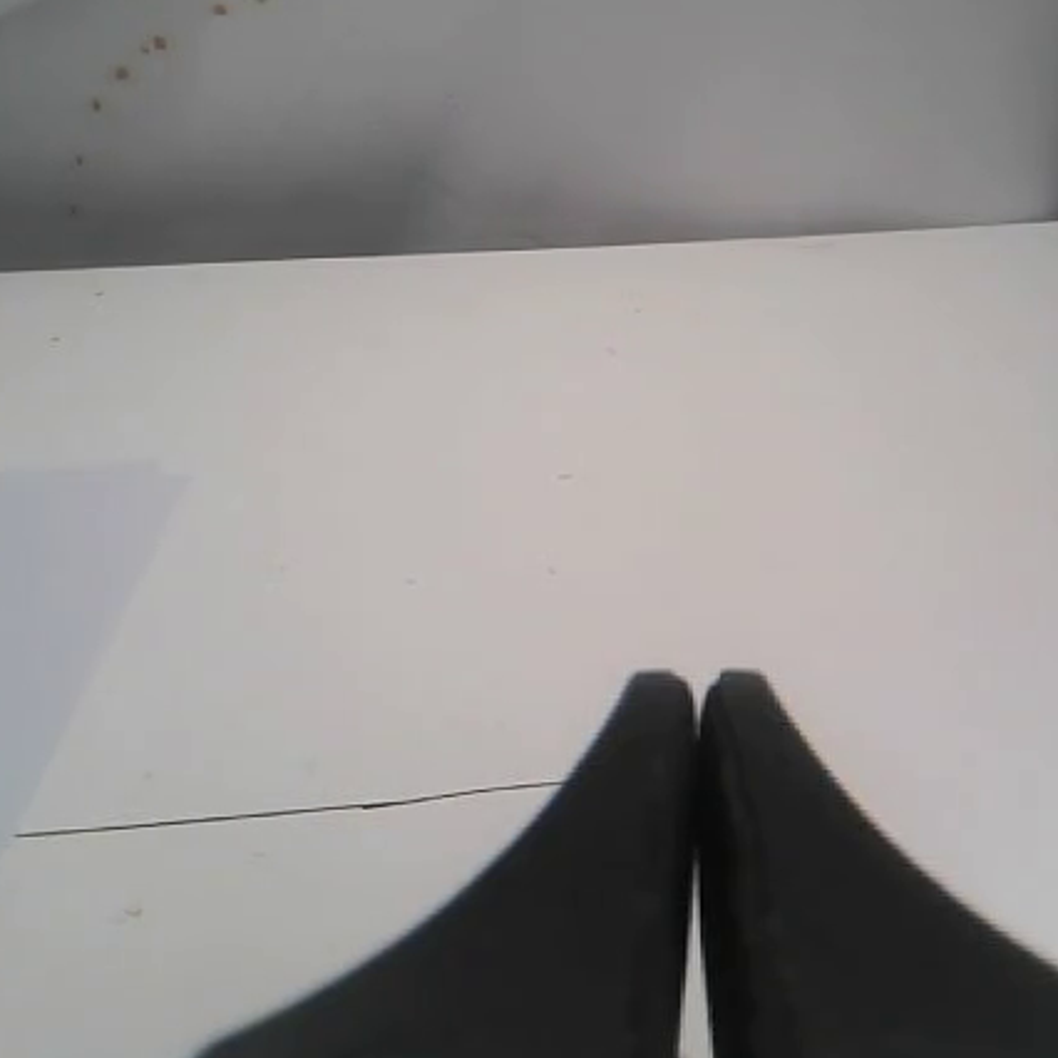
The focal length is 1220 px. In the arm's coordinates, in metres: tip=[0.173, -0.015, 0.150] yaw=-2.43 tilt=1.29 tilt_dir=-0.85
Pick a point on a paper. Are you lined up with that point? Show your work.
Paper: pixel (16, 569)
Where the gripper would land, going straight down: below the image
Gap right in the image ≈ -0.238 m
Gap up in the image ≈ 0.262 m
Image right, in the arm's axes = (cos(yaw), sin(yaw)) = (cos(-2.43), sin(-2.43)) = (-0.757, -0.653)
Image up, in the arm's axes = (-sin(yaw), cos(yaw)) = (0.653, -0.757)
Move = gap right * image right + gap up * image up = -0.238 * (-0.757, -0.653) + 0.262 * (0.653, -0.757) = (0.351, -0.043) m
Target = tip + move = (0.173, -0.015) + (0.351, -0.043) = (0.524, -0.058) m
Distance to move = sqrt(0.351^2 + (-0.043)^2) = 0.354 m
Lined up (within 0.02 m)? 0.354 >= 0.02, so no
